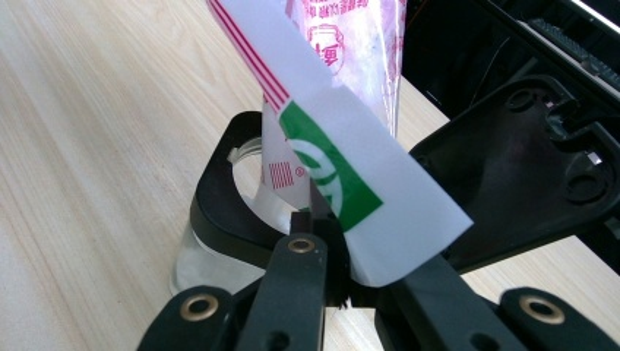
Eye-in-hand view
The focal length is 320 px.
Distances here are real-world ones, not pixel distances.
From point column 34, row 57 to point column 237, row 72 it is 6.1 inches.
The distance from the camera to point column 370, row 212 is 2.8 inches.
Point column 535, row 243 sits 3.6 inches from the camera.
